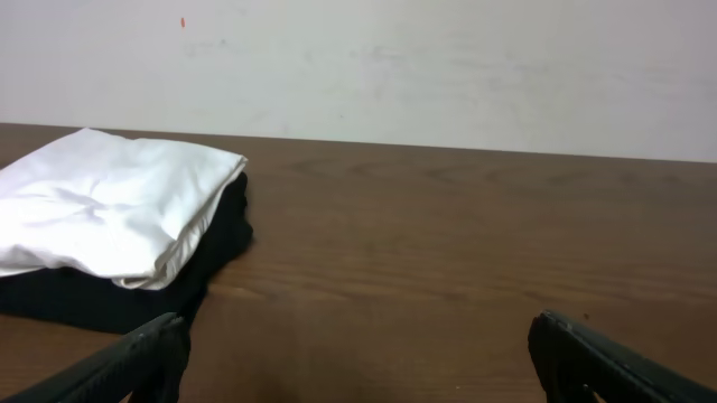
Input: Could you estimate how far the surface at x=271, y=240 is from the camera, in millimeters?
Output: Roughly 382 millimeters
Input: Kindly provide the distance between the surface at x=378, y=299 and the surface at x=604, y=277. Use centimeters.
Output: Roughly 24.4 centimeters
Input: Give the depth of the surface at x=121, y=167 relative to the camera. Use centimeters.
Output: Roughly 34.9 centimeters
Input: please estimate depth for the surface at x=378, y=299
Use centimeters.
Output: Roughly 32.5 centimeters
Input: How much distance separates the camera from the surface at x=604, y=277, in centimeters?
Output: Roughly 37.6 centimeters
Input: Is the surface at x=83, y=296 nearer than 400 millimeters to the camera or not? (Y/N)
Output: Y
